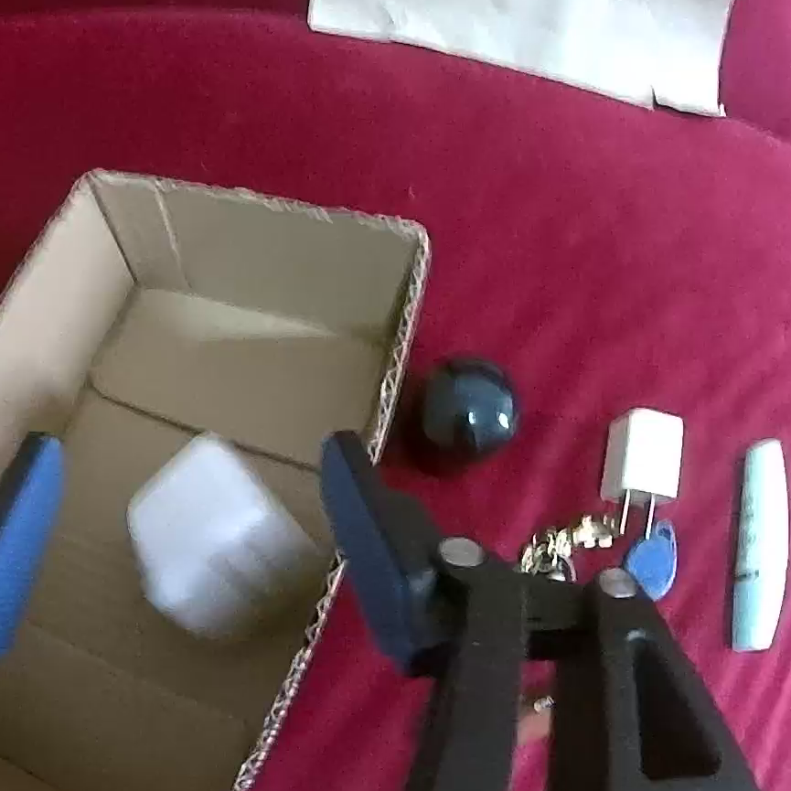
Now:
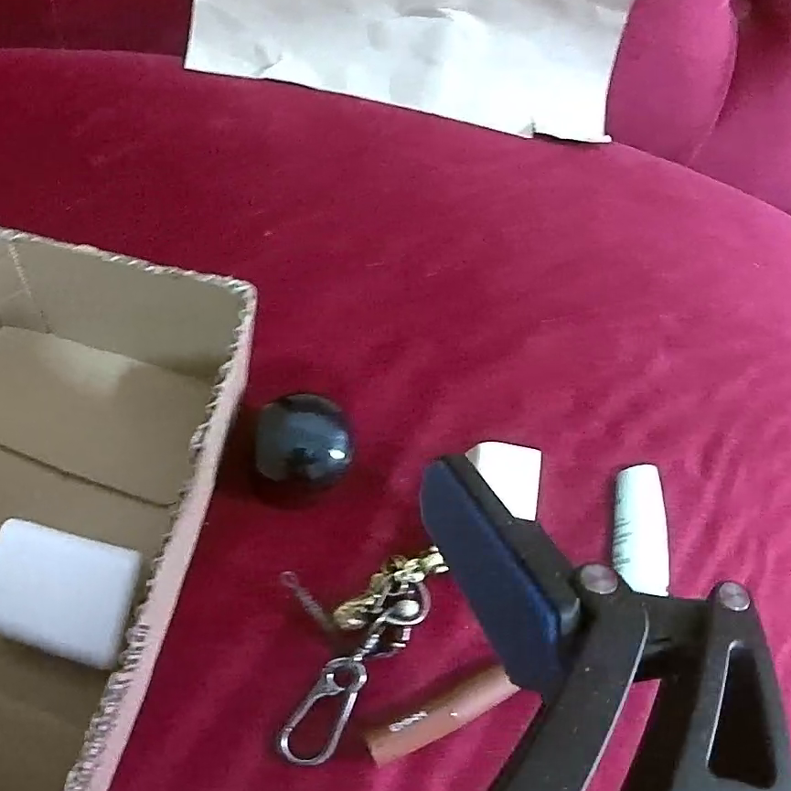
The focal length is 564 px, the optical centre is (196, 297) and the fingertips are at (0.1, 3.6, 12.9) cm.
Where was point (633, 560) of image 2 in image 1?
[757, 540]
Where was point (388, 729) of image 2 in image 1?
[532, 707]
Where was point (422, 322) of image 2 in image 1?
[562, 290]
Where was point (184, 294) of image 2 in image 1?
[350, 242]
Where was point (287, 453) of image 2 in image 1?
[452, 417]
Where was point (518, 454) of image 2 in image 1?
[667, 424]
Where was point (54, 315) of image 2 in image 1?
[199, 273]
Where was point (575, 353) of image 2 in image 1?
[704, 327]
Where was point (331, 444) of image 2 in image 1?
[498, 409]
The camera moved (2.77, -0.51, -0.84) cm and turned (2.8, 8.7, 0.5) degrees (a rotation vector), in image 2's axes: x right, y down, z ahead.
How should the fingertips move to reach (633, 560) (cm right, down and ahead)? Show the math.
Match in image 1: (757, 540)
Lens distortion: too large to triangulate
Depth by eye ≈ 15.7 cm
Right of the camera ≈ 17.6 cm
Down from the camera ≈ 10.6 cm
From the fingertips = (right, down, depth) - fingertips = (17.6, 10.6, 15.7) - (0.1, 3.6, 12.9) = (17.5, 7.0, 2.8) cm
Between the fingers? no
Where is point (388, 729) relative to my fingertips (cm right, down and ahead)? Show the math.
Match in image 1: (532, 707)
Lens distortion: too large to triangulate
Depth by eye ≈ 14.1 cm
Right of the camera ≈ 6.5 cm
Down from the camera ≈ 14.6 cm
From the fingertips = (right, down, depth) - fingertips = (6.5, 14.6, 14.1) - (0.1, 3.6, 12.9) = (6.4, 11.0, 1.2) cm
Between the fingers? no
